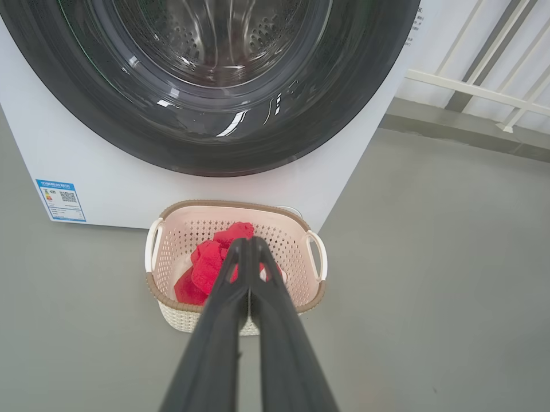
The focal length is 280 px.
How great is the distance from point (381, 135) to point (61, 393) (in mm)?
1405

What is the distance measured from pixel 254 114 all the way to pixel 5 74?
35.8cm

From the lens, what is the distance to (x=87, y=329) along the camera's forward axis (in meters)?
0.449

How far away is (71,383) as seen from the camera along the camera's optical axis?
387 millimetres

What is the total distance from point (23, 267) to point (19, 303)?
3.17 inches

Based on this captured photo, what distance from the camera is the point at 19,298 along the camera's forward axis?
45.0cm

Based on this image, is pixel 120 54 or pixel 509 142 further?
pixel 509 142

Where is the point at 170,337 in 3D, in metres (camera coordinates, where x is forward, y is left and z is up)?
(0.477, 0.189, -0.240)

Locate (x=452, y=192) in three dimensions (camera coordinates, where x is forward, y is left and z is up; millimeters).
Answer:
(1128, -674, 49)

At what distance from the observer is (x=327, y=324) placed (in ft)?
1.917

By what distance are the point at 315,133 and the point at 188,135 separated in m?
0.194

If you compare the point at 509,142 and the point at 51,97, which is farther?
the point at 509,142

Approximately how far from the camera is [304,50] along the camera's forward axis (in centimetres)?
41.6

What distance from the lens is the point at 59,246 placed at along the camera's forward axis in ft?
1.784

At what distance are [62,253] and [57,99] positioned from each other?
0.320 m

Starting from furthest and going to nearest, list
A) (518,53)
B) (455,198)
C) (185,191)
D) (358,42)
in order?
(518,53)
(455,198)
(185,191)
(358,42)

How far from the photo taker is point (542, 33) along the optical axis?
53.78 inches

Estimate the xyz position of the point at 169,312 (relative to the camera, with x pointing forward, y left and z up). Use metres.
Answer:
(0.402, 0.160, -0.162)

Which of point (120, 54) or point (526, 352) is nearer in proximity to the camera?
point (120, 54)

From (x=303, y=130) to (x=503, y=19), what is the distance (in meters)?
1.531

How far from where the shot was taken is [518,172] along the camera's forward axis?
4.763ft

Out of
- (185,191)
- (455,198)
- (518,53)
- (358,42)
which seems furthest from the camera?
(518,53)

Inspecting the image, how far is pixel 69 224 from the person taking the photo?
23.09 inches
